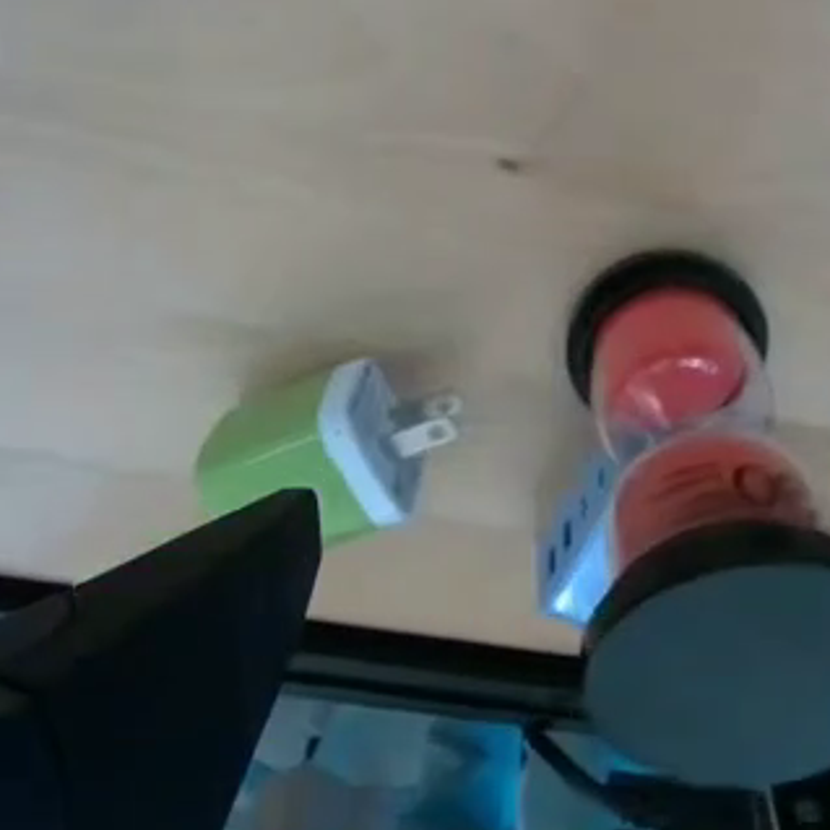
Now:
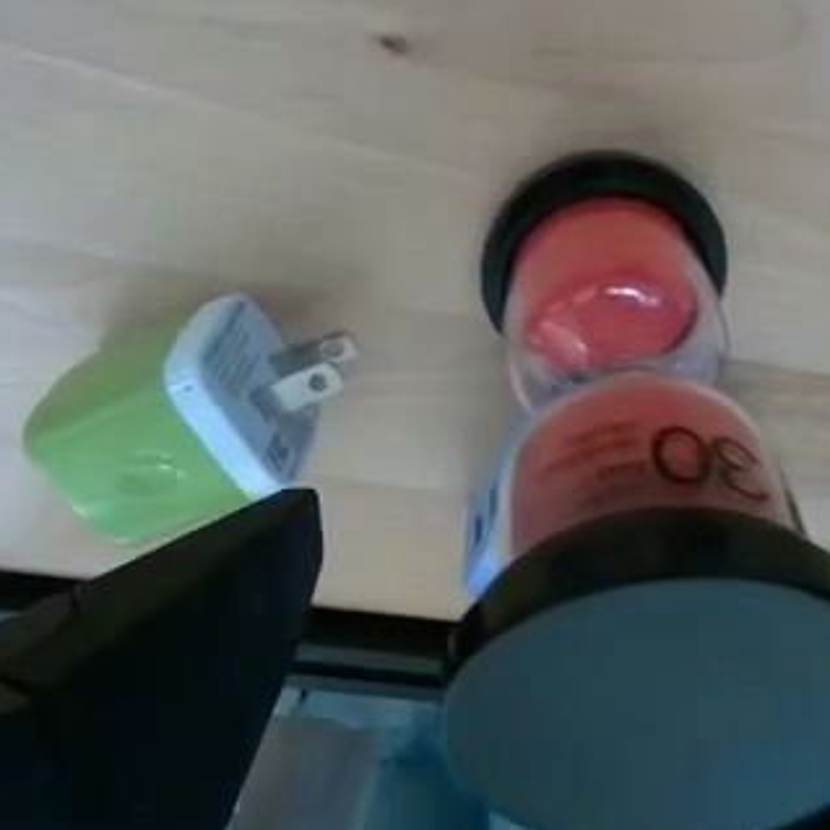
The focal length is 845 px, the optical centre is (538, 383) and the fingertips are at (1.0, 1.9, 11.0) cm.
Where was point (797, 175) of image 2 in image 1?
[826, 269]
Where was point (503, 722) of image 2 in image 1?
[620, 682]
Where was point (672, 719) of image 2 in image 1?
[746, 682]
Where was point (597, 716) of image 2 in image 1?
[690, 679]
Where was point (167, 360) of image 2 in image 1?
[320, 410]
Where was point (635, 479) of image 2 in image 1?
[721, 501]
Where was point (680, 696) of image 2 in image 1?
[752, 663]
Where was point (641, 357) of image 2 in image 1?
[703, 416]
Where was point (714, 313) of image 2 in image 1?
[761, 381]
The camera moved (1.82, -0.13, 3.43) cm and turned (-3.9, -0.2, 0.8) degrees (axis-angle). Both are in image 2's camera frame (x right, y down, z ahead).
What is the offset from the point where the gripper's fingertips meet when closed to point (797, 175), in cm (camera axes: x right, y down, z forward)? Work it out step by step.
Match in image 1: (826, 269)
Lens distortion: small
Without the rotation = (826, 269) rotated by (3.9, 0.2, -0.8) degrees = (831, 206)
Parallax in x = 831 − 797 = 34 px
Pixels from centre = 831 − 538 = 293 px
Depth = (focal length × move right − pixels from centre × move ahead) / parallax = (845 × 1.82 − 293 × 3.43) / 34 = (1537.9 − 1004.99) / 34 = 532.91 / 34 = 15.7 cm
Right of the camera = (x − centre x) × depth / focal length = (797 − 538) × 15.7 / 845 = 4.8 cm
Down from the camera = (y − centre y) × depth / focal length = (175 − 383) × 15.7 / 845 = -3.9 cm
From the fingertips = (right, down, depth) − fingertips = (4.8, -3.9, 15.7) − (1.0, 1.9, 11.0) = (3.8, -5.8, 4.7) cm
Between the fingers? no
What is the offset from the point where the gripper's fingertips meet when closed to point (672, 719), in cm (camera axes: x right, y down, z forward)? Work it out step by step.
Match in image 1: (746, 682)
Lens distortion: small
Without the rotation = (746, 682) rotated by (3.9, 0.2, -0.8) degrees = (748, 616)
Parallax in y = 616 − 719 = -103 px
Pixels from centre = 616 − 383 = 233 px
Depth = (focal length × move down − pixels from centre × move ahead) / parallax = (845 × (-0.13) − 233 × 3.43) / (-103) = (-109.85 − 799.19) / (-103) = -909.04 / (-103) = 8.8 cm
Right of the camera = (x − centre x) × depth / focal length = (672 − 538) × 8.8 / 845 = 1.4 cm
Down from the camera = (y − centre y) × depth / focal length = (719 − 383) × 8.8 / 845 = 3.5 cm
From the fingertips = (right, down, depth) − fingertips = (1.4, 3.5, 8.8) − (1.0, 1.9, 11.0) = (0.4, 1.6, -2.2) cm
Between the fingers? maybe
